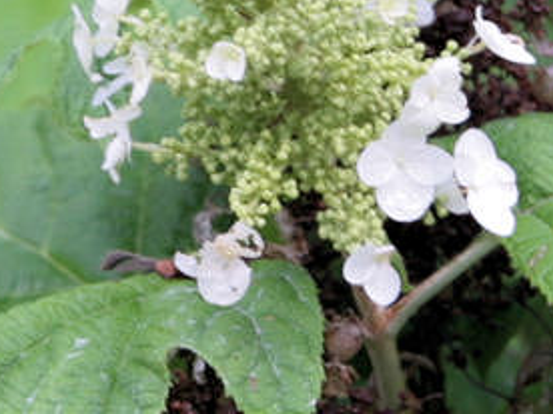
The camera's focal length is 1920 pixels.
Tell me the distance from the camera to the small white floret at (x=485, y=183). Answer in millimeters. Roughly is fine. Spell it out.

Four hundred eighty-five millimetres.

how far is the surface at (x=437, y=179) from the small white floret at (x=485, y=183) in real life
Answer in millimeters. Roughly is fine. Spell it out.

Sixteen millimetres.

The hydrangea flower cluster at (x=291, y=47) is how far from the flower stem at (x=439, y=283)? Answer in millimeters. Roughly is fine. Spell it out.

Eighty-four millimetres.

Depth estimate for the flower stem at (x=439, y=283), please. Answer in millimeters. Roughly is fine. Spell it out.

Five hundred sixteen millimetres.

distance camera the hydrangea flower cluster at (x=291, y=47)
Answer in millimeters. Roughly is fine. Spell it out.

Four hundred seventy-eight millimetres.

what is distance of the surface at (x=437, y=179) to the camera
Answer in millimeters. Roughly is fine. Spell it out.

Four hundred seventy-five millimetres.

